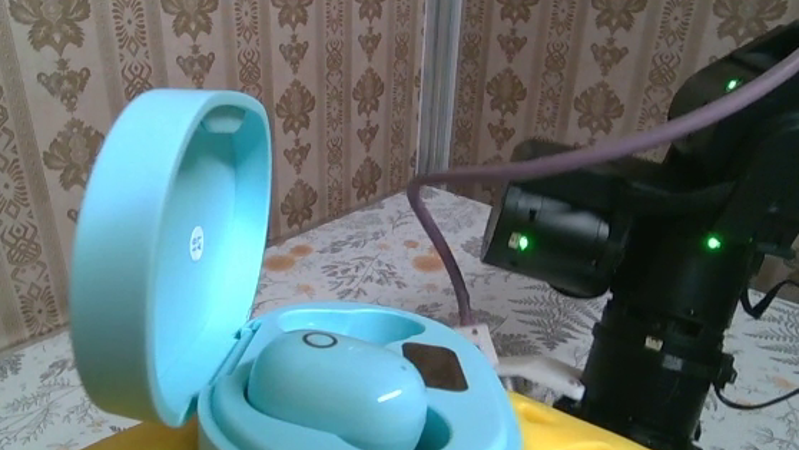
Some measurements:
<question>To tow the charging case near column 145, row 356 toward the nearer side edge of the picture, do you pull it right?</question>
<answer>no</answer>
<question>If I poke the charging case near column 145, row 356 on its left side, will it slide toward the centre of the photo?</question>
<answer>yes</answer>
